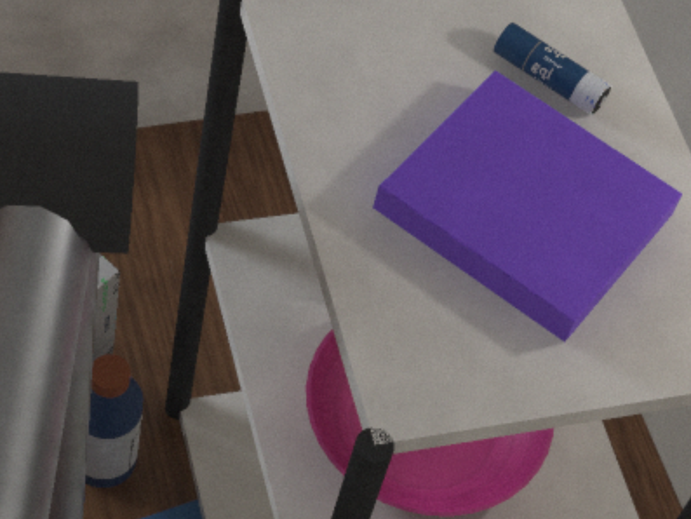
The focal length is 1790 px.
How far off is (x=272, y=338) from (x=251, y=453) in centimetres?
25.1

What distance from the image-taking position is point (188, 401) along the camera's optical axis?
1456 millimetres

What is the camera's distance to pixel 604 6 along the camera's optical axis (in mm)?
1101

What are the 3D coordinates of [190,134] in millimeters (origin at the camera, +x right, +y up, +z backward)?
(-142, 114, -1642)

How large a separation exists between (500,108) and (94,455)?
522mm

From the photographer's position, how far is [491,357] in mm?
942

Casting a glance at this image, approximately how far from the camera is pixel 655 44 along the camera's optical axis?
270.4 cm

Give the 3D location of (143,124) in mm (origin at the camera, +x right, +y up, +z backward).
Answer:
(-194, 129, -1717)

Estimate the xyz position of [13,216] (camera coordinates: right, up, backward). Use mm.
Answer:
(-172, 22, -927)

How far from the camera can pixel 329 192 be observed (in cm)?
98.8

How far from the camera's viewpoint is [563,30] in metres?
1.084

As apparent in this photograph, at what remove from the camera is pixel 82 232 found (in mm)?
943

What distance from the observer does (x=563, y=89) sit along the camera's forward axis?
1040mm

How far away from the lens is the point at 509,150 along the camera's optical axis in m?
0.996
